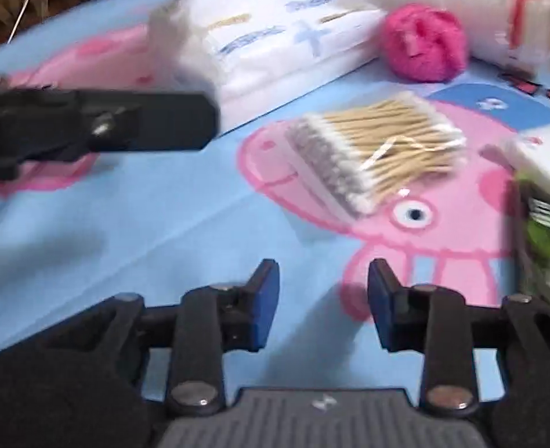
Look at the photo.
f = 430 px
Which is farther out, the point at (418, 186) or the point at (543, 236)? the point at (418, 186)
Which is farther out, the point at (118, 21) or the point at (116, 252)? the point at (118, 21)
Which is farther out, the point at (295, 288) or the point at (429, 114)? the point at (429, 114)
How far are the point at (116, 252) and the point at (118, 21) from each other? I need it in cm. about 32.3 cm
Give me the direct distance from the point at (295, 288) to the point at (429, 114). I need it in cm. about 11.9 cm
